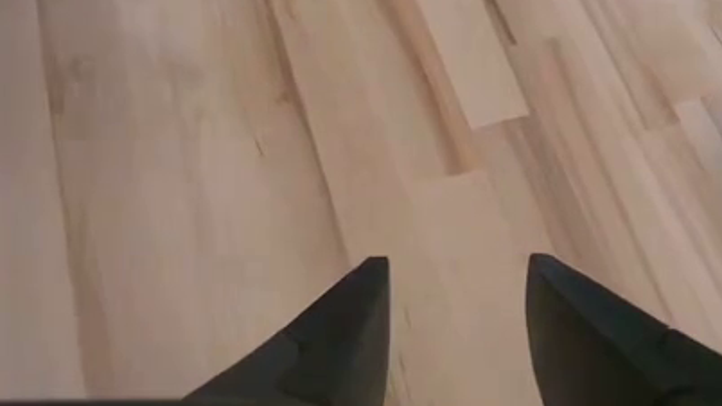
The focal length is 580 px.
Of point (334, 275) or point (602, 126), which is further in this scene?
point (602, 126)

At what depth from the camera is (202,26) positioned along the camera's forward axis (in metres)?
0.36

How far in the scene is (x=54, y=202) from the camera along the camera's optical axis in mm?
322

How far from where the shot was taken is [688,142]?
35.3cm

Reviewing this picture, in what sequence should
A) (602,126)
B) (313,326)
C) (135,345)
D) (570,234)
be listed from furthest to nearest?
(602,126)
(570,234)
(135,345)
(313,326)

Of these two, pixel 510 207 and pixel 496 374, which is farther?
pixel 510 207

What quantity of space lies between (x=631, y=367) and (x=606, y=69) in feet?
1.14

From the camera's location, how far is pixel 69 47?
1.166 feet

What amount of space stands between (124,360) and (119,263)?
0.161 feet

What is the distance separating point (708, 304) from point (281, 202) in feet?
0.82

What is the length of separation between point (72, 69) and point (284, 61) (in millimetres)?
122

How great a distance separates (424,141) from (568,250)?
0.10m

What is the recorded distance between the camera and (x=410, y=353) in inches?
11.88

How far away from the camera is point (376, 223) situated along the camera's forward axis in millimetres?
326

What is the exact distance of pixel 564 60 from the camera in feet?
1.22

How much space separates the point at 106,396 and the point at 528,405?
206 millimetres

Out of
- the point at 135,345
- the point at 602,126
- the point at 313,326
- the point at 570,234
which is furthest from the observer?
the point at 602,126

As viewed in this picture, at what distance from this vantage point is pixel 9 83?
346mm

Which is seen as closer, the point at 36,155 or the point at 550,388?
the point at 550,388

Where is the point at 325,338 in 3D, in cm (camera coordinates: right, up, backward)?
(-0.4, -1.6, -7.1)

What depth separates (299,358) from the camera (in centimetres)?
6.7

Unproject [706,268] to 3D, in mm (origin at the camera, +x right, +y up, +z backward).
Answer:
(202, -39, -325)

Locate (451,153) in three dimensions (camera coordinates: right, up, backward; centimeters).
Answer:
(5.4, 2.9, -34.2)
